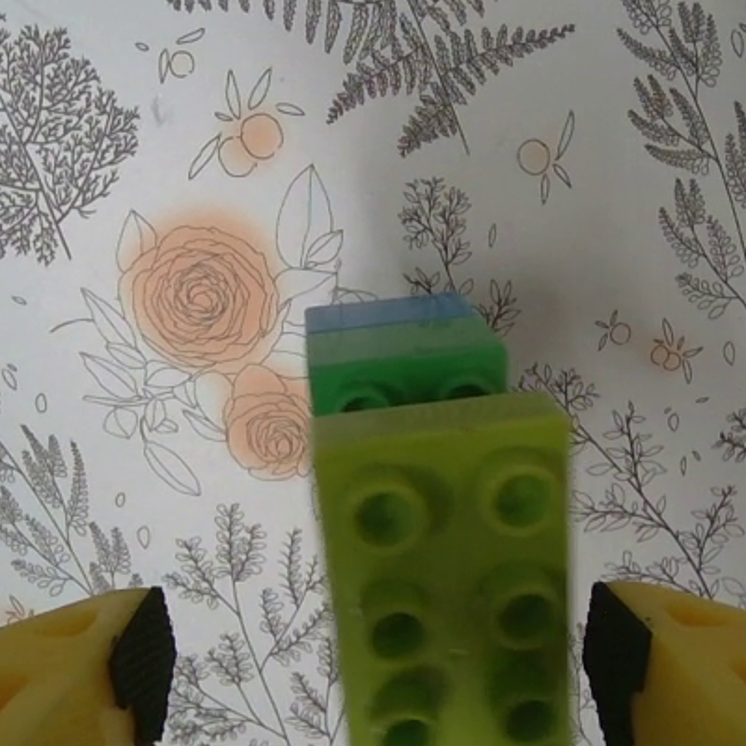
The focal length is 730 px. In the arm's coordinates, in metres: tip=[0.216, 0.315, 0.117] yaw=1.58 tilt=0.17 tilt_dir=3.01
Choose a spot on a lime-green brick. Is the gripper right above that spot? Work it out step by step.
Lime-green brick: at (439, 493)
Where the gripper would land: (381, 610)
Offset right in the picture ≈ 0.007 m
Offset up in the picture ≈ 0.016 m
Picture right, in the arm's axes = (cos(yaw), sin(yaw)) = (cos(1.58), sin(1.58)) = (-0.009, 1.000)
Picture up, in the arm's axes = (-sin(yaw), cos(yaw)) = (-1.000, -0.009)
Move = offset right * picture right + offset up * picture up = 0.007 * (-0.009, 1.000) + 0.016 * (-1.000, -0.009) = (-0.016, 0.007) m
Goal = tip + move = (0.216, 0.315) + (-0.016, 0.007) = (0.200, 0.322) m
Distance to move = sqrt((-0.016)^2 + 0.007^2) = 0.017 m
Lined up (within 0.02 m)? 0.017 < 0.02, so yes
